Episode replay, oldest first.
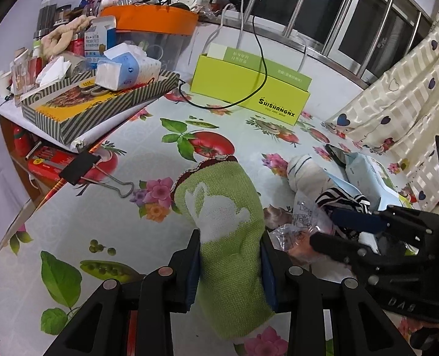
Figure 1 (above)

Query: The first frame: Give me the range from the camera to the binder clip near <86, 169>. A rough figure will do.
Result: It's about 0.17 m away.
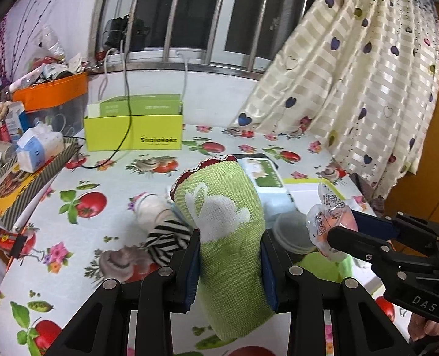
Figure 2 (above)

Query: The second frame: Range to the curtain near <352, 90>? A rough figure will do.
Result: Roughly 0.53 m from the viewpoint.
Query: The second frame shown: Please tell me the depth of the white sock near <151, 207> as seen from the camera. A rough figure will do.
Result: 0.25 m or so.
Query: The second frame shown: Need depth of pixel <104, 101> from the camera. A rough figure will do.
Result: Close to 0.39 m.
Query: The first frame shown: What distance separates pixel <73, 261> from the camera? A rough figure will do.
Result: I'd say 0.11 m.
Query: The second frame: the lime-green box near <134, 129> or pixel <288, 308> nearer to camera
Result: Closer: pixel <288, 308>
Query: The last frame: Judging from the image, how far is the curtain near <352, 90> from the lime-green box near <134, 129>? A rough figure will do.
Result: Roughly 0.76 m in a straight line.
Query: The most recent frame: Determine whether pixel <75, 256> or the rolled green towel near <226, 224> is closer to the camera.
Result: The rolled green towel near <226, 224> is closer to the camera.
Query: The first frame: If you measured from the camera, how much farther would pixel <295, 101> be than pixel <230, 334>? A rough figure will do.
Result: Pixel <295, 101> sits 0.31 m further back.
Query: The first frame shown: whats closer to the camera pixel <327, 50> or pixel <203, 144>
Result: That's pixel <203, 144>.
